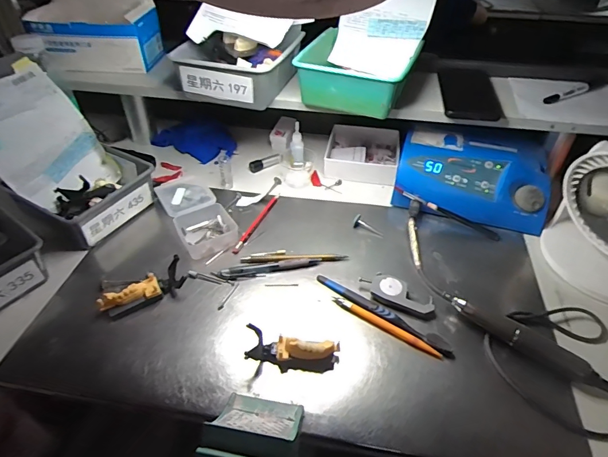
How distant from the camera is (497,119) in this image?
601mm

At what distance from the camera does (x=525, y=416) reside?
0.42 m

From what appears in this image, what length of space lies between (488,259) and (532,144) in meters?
0.24

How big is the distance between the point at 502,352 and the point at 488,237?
0.636 feet

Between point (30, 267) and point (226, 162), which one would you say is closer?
point (30, 267)

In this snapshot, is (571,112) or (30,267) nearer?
(30,267)

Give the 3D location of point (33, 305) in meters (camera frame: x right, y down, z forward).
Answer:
(-0.322, 0.092, 0.494)

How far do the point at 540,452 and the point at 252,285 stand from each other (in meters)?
0.35

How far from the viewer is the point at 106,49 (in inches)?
27.31

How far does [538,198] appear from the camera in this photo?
60.4 cm

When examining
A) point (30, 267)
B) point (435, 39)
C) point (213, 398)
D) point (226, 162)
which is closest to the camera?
point (213, 398)

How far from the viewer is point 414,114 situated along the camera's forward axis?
63.0cm

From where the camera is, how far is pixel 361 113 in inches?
24.52

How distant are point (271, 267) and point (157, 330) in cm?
16.0

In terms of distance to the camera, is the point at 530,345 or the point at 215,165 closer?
the point at 530,345

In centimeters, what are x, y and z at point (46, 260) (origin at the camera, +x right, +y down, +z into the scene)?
(-32.4, 4.1, 52.2)

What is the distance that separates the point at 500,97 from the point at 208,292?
528 millimetres

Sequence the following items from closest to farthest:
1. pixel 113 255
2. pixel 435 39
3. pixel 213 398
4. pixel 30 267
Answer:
pixel 213 398 < pixel 30 267 < pixel 113 255 < pixel 435 39

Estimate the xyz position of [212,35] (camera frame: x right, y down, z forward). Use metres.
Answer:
(-0.140, -0.296, 0.634)

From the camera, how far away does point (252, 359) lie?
17.92 inches

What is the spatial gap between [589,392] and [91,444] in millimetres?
581

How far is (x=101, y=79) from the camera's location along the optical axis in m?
0.63

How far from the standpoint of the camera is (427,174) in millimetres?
632
